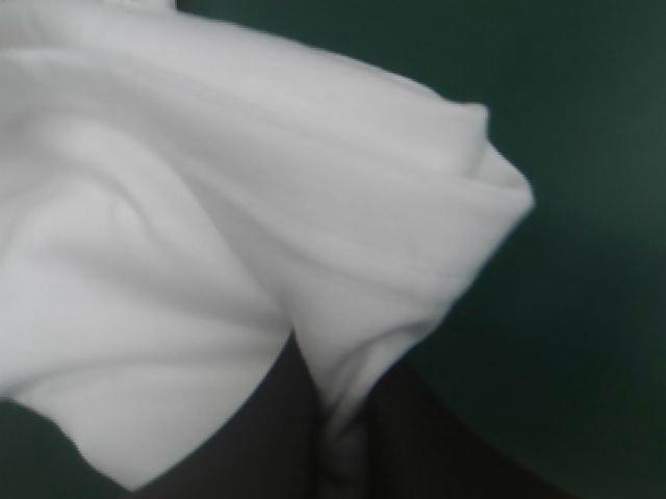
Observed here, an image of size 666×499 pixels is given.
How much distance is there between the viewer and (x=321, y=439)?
98 millimetres

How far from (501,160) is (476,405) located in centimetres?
6.8

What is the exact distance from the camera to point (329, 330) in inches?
4.42

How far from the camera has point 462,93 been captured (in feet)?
0.494

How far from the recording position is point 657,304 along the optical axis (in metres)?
0.127

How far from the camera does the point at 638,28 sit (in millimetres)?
131

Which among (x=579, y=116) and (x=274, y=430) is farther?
(x=579, y=116)

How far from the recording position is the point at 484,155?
0.139 metres

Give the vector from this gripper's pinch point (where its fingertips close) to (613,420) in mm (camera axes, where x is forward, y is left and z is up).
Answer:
(7, -69, -17)

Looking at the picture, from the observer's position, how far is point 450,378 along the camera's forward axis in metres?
0.148

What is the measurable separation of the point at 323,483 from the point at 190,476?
0.045 metres

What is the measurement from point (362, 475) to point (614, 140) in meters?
0.102

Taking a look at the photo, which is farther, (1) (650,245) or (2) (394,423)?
(1) (650,245)

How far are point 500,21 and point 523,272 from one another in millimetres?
72

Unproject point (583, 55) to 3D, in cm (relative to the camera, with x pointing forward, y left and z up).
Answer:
(13.7, -6.6, 4.5)

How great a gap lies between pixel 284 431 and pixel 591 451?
0.095 m

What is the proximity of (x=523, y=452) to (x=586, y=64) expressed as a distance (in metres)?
0.104

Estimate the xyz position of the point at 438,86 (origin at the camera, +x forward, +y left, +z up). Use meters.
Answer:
(0.154, -0.032, 0.041)

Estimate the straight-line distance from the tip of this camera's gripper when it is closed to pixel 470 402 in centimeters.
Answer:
4.7

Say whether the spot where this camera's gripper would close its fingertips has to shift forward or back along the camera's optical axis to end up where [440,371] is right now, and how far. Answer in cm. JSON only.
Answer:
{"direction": "forward", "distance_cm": 2.7}

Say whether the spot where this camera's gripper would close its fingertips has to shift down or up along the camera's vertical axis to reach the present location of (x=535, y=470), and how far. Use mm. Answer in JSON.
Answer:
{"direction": "down", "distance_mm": 33}

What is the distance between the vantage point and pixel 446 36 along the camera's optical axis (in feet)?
0.505

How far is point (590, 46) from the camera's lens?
0.136 metres

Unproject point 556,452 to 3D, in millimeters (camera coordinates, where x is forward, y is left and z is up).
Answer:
(135, -58, -59)
